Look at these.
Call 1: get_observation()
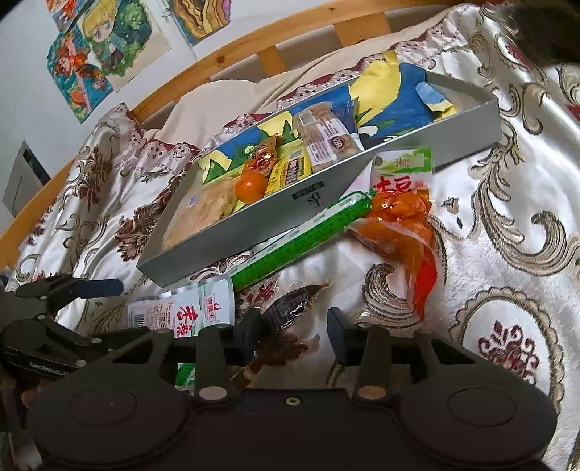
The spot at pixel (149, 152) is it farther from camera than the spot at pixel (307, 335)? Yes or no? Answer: yes
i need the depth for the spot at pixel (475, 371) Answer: approximately 5.7 cm
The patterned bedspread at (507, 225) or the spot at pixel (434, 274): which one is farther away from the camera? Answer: the patterned bedspread at (507, 225)
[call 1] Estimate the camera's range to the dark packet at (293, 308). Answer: approximately 16.4 cm
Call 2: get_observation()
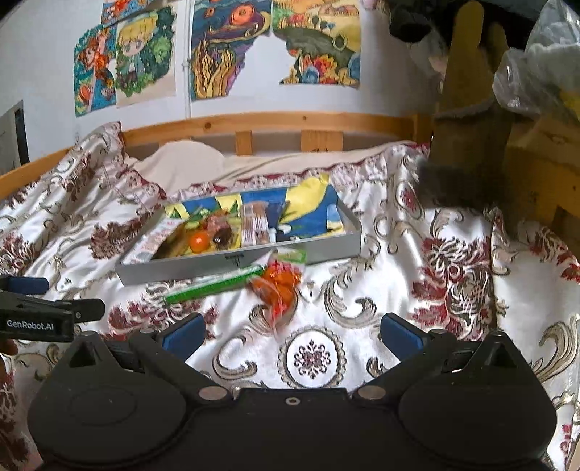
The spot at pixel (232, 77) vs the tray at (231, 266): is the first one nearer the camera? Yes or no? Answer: no
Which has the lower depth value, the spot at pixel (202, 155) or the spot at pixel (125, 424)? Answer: the spot at pixel (125, 424)
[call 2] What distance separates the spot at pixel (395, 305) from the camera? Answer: approximately 28.7 cm
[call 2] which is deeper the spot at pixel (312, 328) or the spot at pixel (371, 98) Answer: the spot at pixel (371, 98)
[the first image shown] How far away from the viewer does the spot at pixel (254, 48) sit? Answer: approximately 48.2 cm
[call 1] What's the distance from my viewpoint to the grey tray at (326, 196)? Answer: approximately 18.6 cm
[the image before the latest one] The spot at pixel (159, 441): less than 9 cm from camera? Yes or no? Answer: yes
